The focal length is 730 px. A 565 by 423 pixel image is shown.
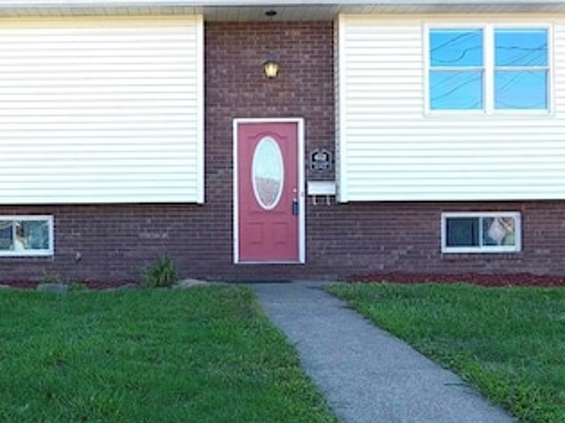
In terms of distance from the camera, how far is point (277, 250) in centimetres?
1064

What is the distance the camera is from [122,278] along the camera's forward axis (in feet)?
33.3

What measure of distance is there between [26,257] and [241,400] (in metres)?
6.91

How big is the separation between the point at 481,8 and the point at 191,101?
419cm

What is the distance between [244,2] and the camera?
9892mm

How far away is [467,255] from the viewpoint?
11.1 m

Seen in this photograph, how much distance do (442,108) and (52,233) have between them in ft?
19.1

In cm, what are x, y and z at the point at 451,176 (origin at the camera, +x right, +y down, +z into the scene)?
(234, -49, 1068)

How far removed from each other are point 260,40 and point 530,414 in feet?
25.0

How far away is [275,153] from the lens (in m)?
10.7

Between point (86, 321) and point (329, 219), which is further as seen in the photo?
point (329, 219)

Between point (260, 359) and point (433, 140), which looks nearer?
point (260, 359)

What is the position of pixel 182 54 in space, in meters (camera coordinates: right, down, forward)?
(-1.41, -2.19, 10.15)

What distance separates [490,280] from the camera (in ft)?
34.4

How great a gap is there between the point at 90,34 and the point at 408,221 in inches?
207

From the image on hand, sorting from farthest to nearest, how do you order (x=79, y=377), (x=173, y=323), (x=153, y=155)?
(x=153, y=155), (x=173, y=323), (x=79, y=377)

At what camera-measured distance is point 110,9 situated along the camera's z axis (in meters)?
9.79

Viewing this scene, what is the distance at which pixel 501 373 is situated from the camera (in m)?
4.97

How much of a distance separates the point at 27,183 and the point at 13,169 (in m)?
0.29

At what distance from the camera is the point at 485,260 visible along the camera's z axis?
11093mm

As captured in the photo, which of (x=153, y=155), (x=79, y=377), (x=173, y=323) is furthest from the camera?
(x=153, y=155)

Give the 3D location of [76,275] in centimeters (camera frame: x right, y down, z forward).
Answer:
(-294, 91, 1012)

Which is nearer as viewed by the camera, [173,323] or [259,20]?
[173,323]
